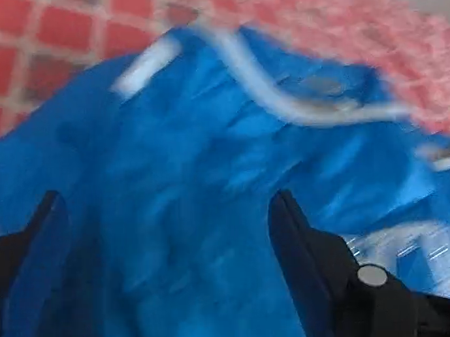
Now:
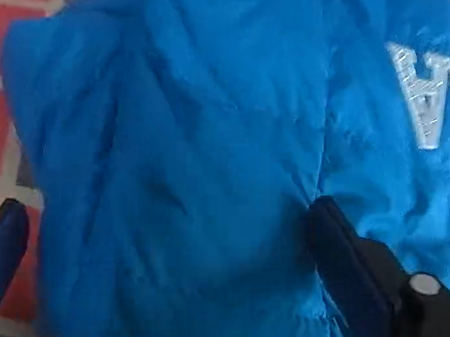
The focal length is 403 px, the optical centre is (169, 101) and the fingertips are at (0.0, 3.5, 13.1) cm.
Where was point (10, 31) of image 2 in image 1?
out of view
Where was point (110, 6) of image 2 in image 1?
[71, 126]
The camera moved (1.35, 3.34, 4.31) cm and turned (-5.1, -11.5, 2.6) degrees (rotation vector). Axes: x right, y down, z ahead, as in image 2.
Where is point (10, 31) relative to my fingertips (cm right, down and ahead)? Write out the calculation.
Same point in image 1: out of view, so can't triangulate
Estimated depth ≈ 13.9 cm
Right of the camera ≈ -5.9 cm
Down from the camera ≈ -2.6 cm
From the fingertips = (right, down, depth) − fingertips = (-5.9, -2.6, 13.9) − (0.0, 3.5, 13.1) = (-5.9, -6.1, 0.8) cm
Would closing now pinch that exact spot? no
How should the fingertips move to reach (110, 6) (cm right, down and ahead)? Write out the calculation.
Same point in image 1: (71, 126)
Lens distortion: small
With the camera's turn undone = (71, 126) rotated by (5.1, 11.5, -2.6) degrees = (154, 92)
Disparity in y = 92 − 6 = 86 px
Pixels from centre = 92 − 101 = -9 px
Depth = (focal length × move down − pixels from centre × move ahead) ÷ disparity = (403 × 3.34 − (-9) × 4.31) ÷ 86 = (1346.02 − (-38.79)) ÷ 86 = 1384.81 ÷ 86 = 16.1 cm
Right of the camera = (x − centre x) × depth ÷ focal length = (110 − 169) × 16.1 ÷ 403 = -2.4 cm
Down from the camera = (y − centre y) × depth ÷ focal length = (6 − 101) × 16.1 ÷ 403 = -3.8 cm
From the fingertips = (right, down, depth) − fingertips = (-2.4, -3.8, 16.1) − (0.0, 3.5, 13.1) = (-2.4, -7.3, 3.0) cm
Would closing now pinch that exact spot? no
